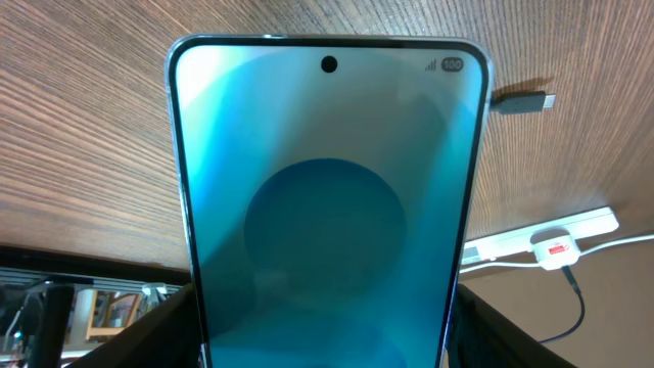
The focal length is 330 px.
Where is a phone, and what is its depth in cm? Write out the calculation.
Position in the image: (328, 124)
Endpoints: (181, 201), (469, 201)
Apparent span = 469 - 181 = 288 px
True span ≈ 6.7 cm
Depth = focal length × true span / apparent span = 330 × 6.7 / 288 = 7.7 cm
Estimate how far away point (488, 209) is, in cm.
37.4
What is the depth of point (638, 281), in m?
0.69
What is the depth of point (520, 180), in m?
0.31
